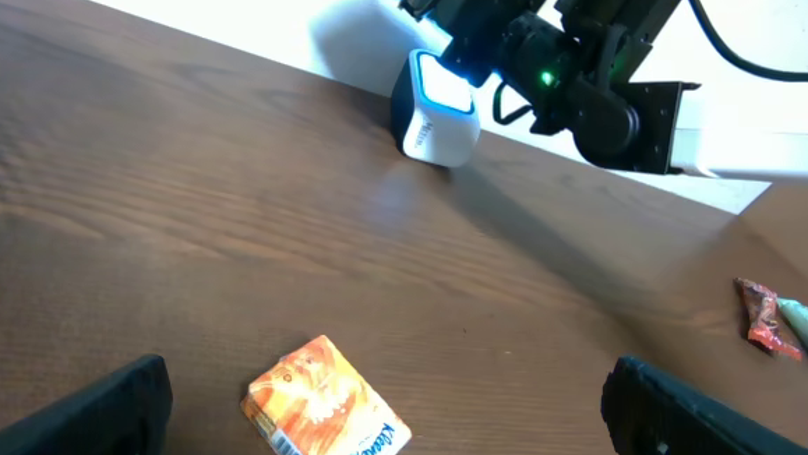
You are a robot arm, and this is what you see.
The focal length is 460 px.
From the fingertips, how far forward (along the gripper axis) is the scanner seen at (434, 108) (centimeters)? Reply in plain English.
The forward distance from the fingertips along the tool axis to the scanner seen at (434, 108) is 41.3 centimeters.

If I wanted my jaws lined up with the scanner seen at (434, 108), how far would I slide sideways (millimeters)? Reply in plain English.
With respect to the gripper tips, the lateral displacement of the scanner seen at (434, 108) is 53 millimeters to the right.

